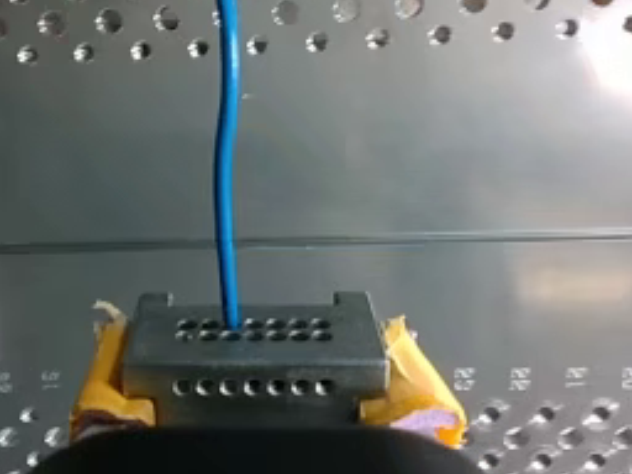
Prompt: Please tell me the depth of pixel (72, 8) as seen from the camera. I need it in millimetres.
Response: 245

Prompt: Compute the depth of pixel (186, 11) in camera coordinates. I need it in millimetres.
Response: 246

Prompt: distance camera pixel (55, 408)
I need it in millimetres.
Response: 289

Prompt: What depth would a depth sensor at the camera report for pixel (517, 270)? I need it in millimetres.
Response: 274

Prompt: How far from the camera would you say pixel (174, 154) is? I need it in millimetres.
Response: 260

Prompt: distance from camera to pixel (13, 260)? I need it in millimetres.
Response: 271

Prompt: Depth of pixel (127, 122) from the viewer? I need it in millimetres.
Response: 257

